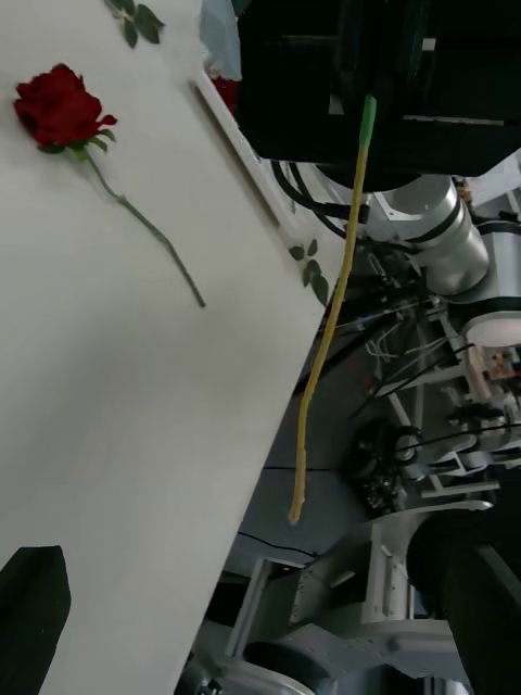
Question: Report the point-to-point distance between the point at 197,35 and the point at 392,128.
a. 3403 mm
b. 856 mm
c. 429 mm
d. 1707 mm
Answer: b.

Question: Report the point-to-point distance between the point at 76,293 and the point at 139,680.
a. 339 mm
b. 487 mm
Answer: a.

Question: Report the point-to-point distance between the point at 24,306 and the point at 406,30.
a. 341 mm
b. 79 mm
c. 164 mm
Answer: a.

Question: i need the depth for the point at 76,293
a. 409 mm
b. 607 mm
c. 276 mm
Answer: a.

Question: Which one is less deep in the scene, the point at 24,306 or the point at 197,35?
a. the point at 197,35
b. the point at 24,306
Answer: b.

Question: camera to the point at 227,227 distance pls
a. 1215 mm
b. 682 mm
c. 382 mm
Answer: b.

